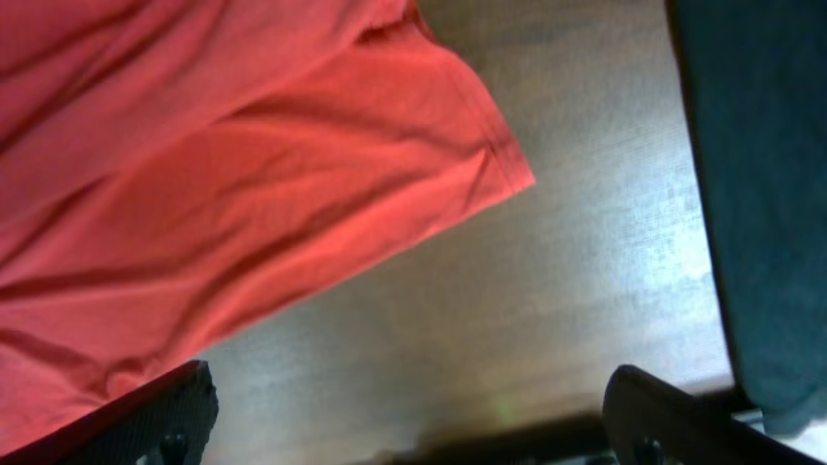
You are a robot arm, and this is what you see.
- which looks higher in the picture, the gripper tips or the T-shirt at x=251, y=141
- The T-shirt at x=251, y=141 is higher in the picture.
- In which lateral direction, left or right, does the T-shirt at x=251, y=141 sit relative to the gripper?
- Confirmed: left.
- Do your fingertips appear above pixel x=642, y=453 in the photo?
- Yes.
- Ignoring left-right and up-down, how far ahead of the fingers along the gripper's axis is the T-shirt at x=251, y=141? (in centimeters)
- Still 20.2 cm.
